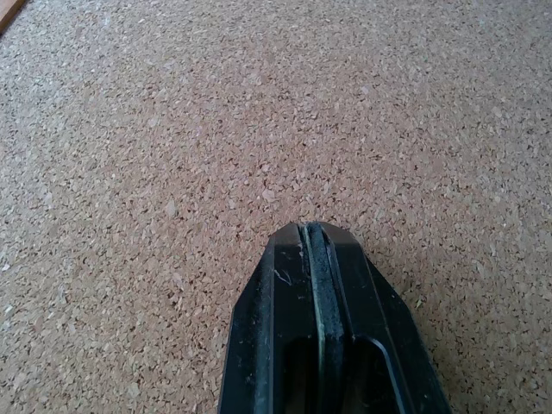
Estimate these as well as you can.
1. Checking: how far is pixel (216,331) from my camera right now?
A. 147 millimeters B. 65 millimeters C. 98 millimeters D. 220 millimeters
C
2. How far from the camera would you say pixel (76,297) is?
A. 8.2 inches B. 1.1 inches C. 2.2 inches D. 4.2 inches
D
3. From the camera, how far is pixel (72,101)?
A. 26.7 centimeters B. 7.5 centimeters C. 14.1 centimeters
C
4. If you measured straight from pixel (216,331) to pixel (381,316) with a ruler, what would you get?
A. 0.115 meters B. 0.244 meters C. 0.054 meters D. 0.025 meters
C
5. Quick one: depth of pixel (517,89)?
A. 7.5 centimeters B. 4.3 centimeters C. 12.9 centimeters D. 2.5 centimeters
C
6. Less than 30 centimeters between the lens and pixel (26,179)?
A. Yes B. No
A
